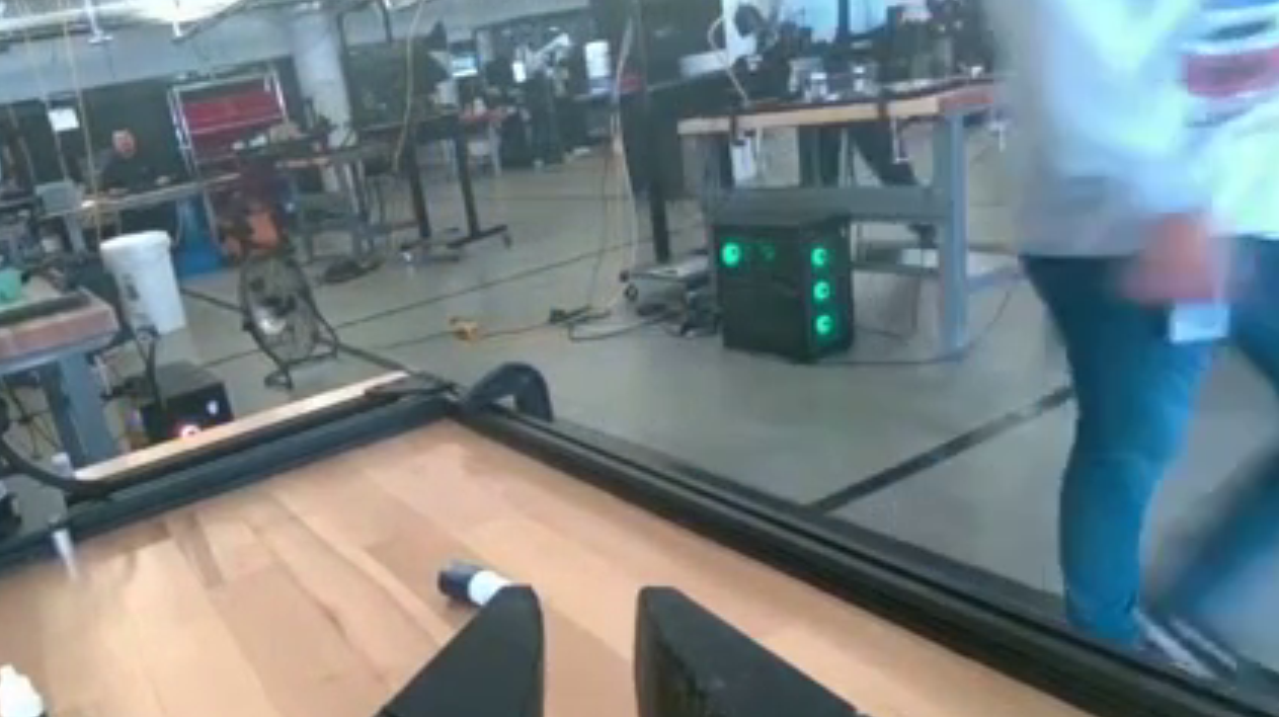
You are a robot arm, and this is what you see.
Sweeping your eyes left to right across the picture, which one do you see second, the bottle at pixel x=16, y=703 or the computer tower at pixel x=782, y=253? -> the computer tower
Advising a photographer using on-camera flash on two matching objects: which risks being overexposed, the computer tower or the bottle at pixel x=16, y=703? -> the bottle
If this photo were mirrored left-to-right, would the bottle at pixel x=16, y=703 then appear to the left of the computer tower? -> no
